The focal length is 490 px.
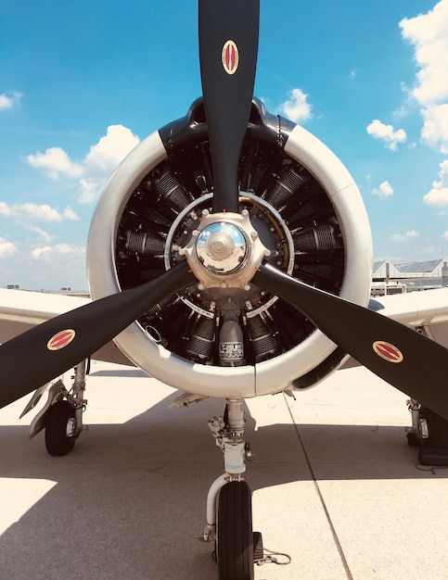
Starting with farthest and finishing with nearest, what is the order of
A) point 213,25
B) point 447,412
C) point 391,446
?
point 391,446 → point 213,25 → point 447,412

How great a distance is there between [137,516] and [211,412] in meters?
4.06

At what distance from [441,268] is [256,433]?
62.9 m

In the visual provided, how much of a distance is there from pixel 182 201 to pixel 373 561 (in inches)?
111

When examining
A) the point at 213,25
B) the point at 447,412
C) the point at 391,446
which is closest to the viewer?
the point at 447,412

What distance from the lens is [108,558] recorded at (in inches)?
132

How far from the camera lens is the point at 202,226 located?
9.89ft

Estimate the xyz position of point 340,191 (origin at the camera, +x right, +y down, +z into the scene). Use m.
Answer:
(0.77, -0.65, 3.22)

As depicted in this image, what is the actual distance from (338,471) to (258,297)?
8.78ft

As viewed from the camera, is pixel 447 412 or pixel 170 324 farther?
pixel 170 324

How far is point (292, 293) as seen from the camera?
298cm

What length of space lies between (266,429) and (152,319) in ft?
12.6

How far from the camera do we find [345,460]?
5469 millimetres

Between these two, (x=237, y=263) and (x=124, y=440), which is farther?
(x=124, y=440)

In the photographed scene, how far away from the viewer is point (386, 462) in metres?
5.37

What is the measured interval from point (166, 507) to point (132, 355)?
170 cm

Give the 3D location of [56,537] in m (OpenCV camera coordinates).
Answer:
(-1.26, 1.86, 3.66)

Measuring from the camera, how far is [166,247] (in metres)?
3.43

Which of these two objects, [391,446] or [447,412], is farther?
[391,446]

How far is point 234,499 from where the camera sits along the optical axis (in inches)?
124

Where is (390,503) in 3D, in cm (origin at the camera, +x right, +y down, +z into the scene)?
(145, 187, 427)

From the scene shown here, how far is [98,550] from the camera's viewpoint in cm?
345

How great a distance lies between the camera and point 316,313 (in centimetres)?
293
